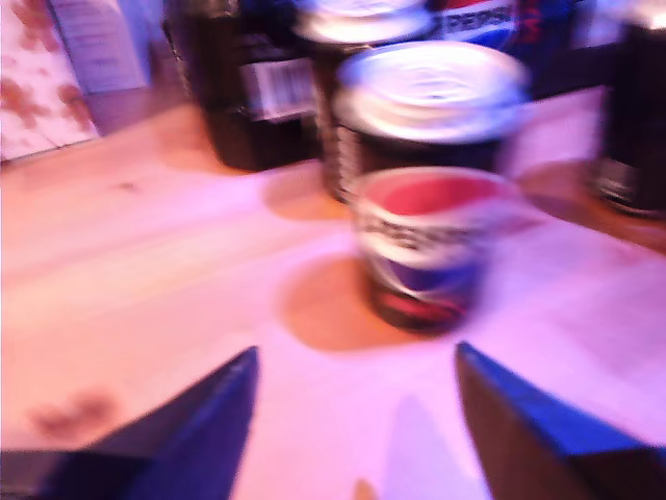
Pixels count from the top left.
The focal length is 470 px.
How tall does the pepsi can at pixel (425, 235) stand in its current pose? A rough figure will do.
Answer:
89 mm.
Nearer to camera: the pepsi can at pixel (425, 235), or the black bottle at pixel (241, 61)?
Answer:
The pepsi can.
